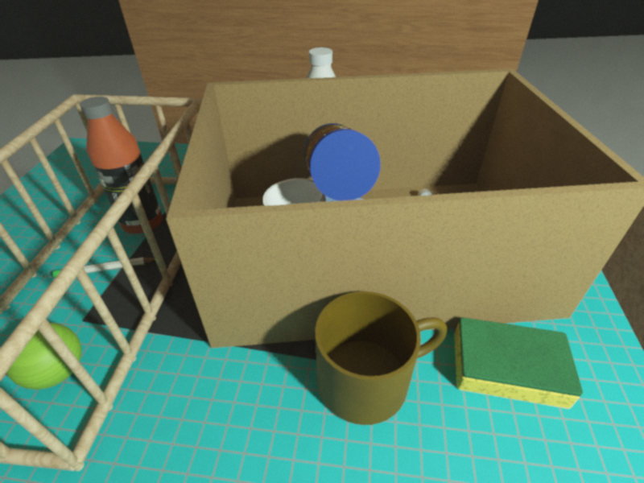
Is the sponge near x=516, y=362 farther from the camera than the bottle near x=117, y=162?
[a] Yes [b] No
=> b
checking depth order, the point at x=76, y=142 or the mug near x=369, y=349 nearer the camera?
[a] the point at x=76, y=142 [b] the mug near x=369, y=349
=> b
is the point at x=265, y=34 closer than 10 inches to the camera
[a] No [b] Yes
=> a
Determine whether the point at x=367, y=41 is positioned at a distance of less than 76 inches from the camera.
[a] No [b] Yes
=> b
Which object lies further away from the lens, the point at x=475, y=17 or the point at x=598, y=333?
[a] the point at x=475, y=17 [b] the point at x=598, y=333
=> a
